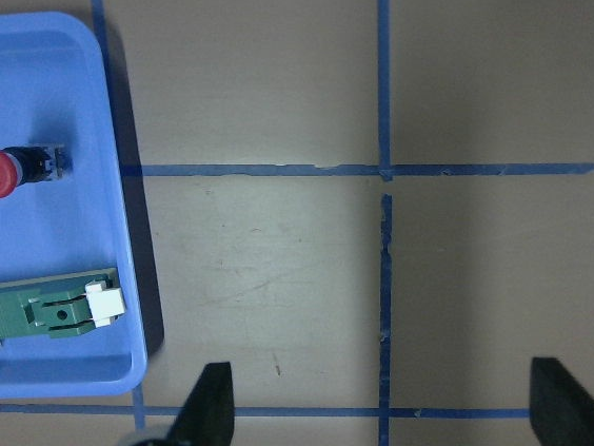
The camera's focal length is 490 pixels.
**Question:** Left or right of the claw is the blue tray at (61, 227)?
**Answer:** Left.

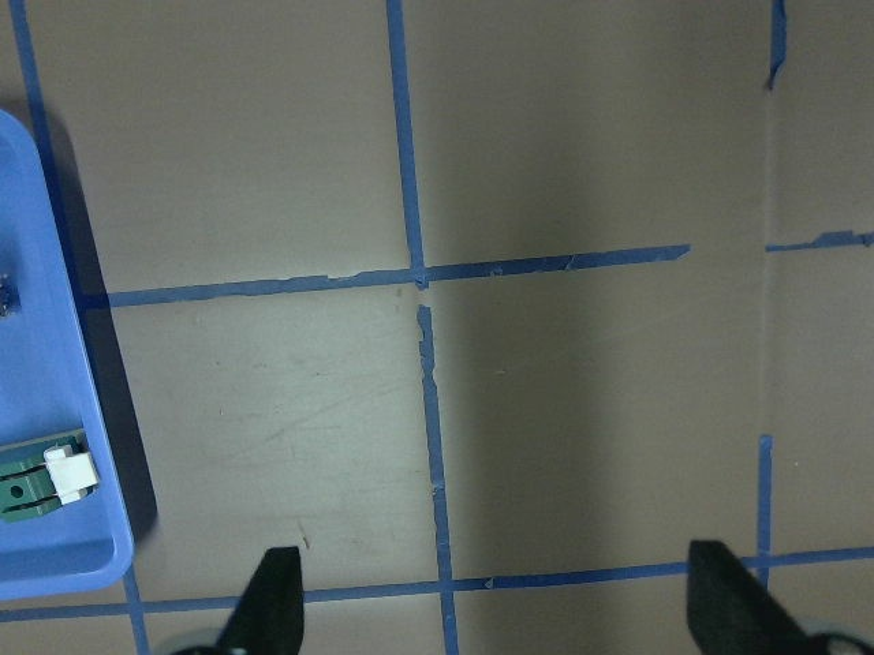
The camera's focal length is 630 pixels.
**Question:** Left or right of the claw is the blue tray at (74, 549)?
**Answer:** Left.

